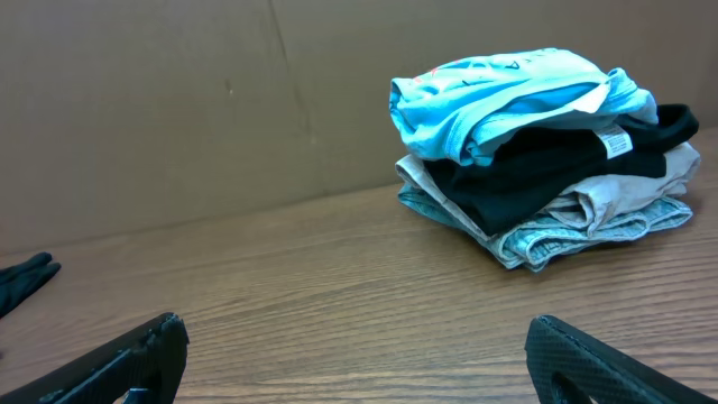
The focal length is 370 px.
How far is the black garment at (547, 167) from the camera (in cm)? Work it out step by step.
Actual span ~ 24.1 cm
Edges: (452, 200), (694, 118)
Apparent span = sqrt((694 - 452)**2 + (200 - 118)**2) = 256 px
Distance from the camera = focal length * actual span / apparent span = 370 * 24.1 / 256 = 34.8 cm
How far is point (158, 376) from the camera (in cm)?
8.3
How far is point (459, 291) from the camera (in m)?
0.364
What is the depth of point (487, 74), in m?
0.357
